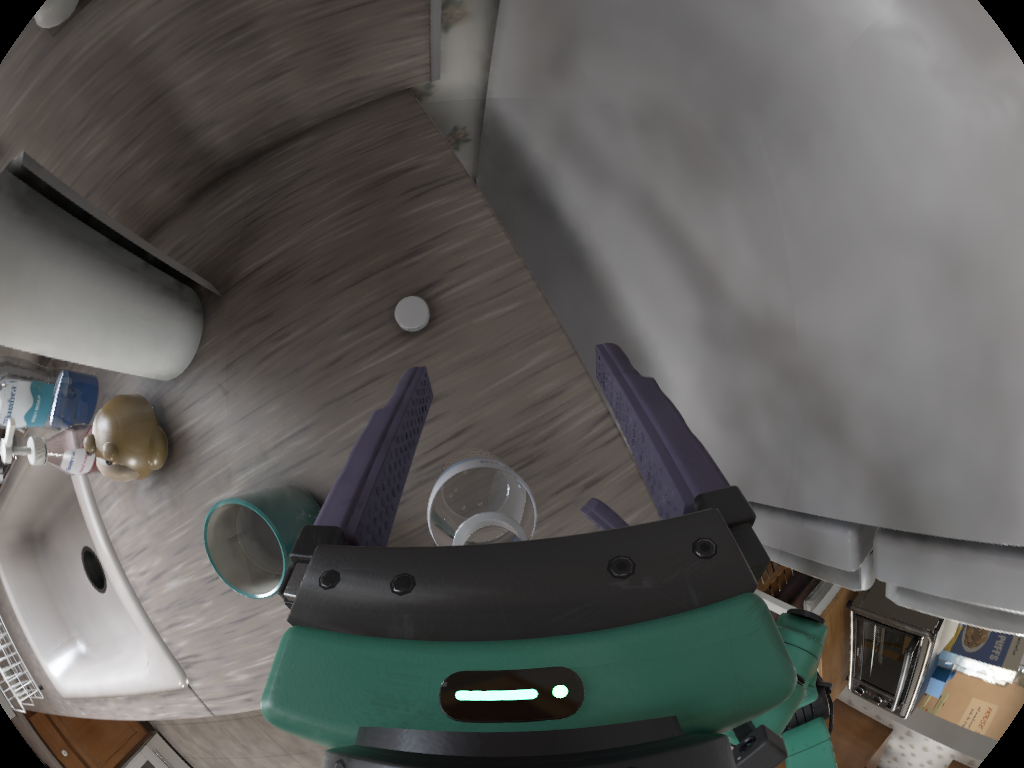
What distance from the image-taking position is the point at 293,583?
6.2 cm

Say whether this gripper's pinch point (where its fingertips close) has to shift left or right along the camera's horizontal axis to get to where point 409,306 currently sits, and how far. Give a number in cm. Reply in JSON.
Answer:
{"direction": "left", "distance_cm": 9.4}

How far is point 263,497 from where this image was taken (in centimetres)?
22.9

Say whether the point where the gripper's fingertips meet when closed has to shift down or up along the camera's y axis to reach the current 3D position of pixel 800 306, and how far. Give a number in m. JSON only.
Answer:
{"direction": "up", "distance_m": 0.046}

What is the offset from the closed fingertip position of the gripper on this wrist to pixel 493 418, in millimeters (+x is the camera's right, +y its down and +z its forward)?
(-17, 38, 165)

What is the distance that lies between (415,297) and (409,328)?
3.0cm

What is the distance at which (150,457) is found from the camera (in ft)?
0.80

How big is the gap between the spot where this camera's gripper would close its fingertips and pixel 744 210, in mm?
198

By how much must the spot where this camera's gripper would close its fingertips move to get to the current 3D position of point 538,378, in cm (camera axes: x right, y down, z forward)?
(2.5, 0.1, 17.5)

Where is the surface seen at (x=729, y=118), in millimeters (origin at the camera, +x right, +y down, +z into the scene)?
(141, -173, 162)

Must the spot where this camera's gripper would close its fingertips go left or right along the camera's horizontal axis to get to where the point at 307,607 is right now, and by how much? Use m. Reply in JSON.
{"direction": "left", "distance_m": 0.036}

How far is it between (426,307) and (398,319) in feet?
0.09

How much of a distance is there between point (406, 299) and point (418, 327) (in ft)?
0.10

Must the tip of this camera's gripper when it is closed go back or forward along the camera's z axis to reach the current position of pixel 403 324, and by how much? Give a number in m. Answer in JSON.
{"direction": "forward", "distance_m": 0.150}

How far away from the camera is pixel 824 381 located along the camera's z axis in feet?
0.62

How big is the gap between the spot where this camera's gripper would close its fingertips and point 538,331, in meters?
0.19

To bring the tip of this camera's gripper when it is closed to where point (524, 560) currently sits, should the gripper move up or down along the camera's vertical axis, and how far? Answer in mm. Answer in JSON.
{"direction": "down", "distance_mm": 36}

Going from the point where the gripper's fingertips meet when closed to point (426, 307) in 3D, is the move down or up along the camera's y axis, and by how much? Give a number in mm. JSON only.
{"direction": "up", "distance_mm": 64}

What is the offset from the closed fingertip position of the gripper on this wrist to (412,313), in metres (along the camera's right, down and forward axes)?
(-0.091, -0.058, 0.152)

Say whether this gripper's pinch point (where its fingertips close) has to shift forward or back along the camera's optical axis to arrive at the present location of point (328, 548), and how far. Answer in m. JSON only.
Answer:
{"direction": "back", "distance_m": 0.106}
